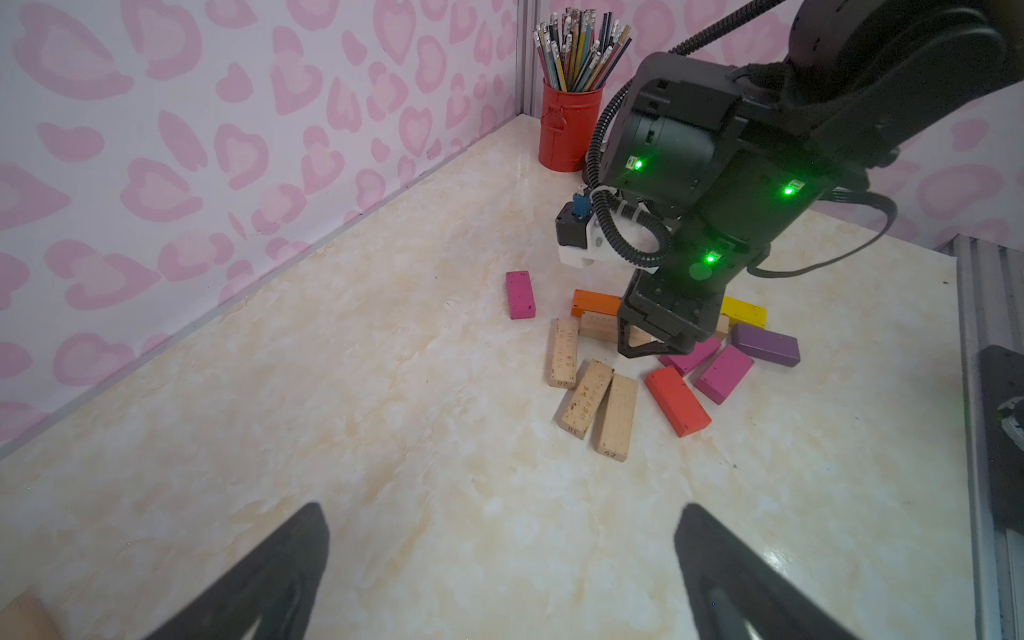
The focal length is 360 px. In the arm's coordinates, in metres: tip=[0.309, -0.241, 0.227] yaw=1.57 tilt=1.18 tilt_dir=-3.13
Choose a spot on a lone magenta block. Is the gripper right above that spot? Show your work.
Lone magenta block: at (520, 295)
Going straight down, the gripper lands at: (507, 601)
Error right in the picture ≈ 0.019 m
Error up in the picture ≈ 0.269 m
Picture right, in the arm's axes = (cos(yaw), sin(yaw)) = (cos(1.57), sin(1.57)) = (0.001, 1.000)
Picture up, in the arm's axes = (-sin(yaw), cos(yaw)) = (-1.000, 0.001)
Move = error right × picture right + error up × picture up = 0.019 × (0.001, 1.000) + 0.269 × (-1.000, 0.001) = (-0.269, 0.019) m
New position = tip + move = (0.309, -0.241) + (-0.269, 0.019) = (0.040, -0.222) m
Length of the move = √((-0.269)² + 0.019²) = 0.270 m
Lined up (within 0.02 m)? 0.270 ≥ 0.02, so no
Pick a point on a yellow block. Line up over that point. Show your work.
Yellow block: at (745, 311)
Going straight down, the gripper lands at: (507, 601)
Error right in the picture ≈ 0.272 m
Error up in the picture ≈ 0.245 m
Picture right, in the arm's axes = (cos(yaw), sin(yaw)) = (cos(1.57), sin(1.57)) = (0.001, 1.000)
Picture up, in the arm's axes = (-sin(yaw), cos(yaw)) = (-1.000, 0.001)
Move = error right × picture right + error up × picture up = 0.272 × (0.001, 1.000) + 0.245 × (-1.000, 0.001) = (-0.245, 0.272) m
New position = tip + move = (0.309, -0.241) + (-0.245, 0.272) = (0.064, 0.031) m
Length of the move = √((-0.245)² + 0.272²) = 0.366 m
Lined up before moving (within 0.02 m)? 0.366 ≥ 0.02, so no
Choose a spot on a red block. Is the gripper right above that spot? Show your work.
Red block: at (676, 399)
Going straight down, the gripper lands at: (507, 601)
Error right in the picture ≈ 0.162 m
Error up in the picture ≈ 0.143 m
Picture right, in the arm's axes = (cos(yaw), sin(yaw)) = (cos(1.57), sin(1.57)) = (0.001, 1.000)
Picture up, in the arm's axes = (-sin(yaw), cos(yaw)) = (-1.000, 0.001)
Move = error right × picture right + error up × picture up = 0.162 × (0.001, 1.000) + 0.143 × (-1.000, 0.001) = (-0.143, 0.162) m
New position = tip + move = (0.309, -0.241) + (-0.143, 0.162) = (0.166, -0.079) m
Length of the move = √((-0.143)² + 0.162²) = 0.216 m
Lined up (within 0.02 m)? 0.216 ≥ 0.02, so no
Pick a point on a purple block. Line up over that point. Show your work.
Purple block: at (768, 344)
Going straight down, the gripper lands at: (507, 601)
Error right in the picture ≈ 0.275 m
Error up in the picture ≈ 0.200 m
Picture right, in the arm's axes = (cos(yaw), sin(yaw)) = (cos(1.57), sin(1.57)) = (0.001, 1.000)
Picture up, in the arm's axes = (-sin(yaw), cos(yaw)) = (-1.000, 0.001)
Move = error right × picture right + error up × picture up = 0.275 × (0.001, 1.000) + 0.200 × (-1.000, 0.001) = (-0.200, 0.275) m
New position = tip + move = (0.309, -0.241) + (-0.200, 0.275) = (0.109, 0.034) m
Length of the move = √((-0.200)² + 0.275²) = 0.340 m
Lined up before moving (within 0.02 m)? 0.340 ≥ 0.02, so no
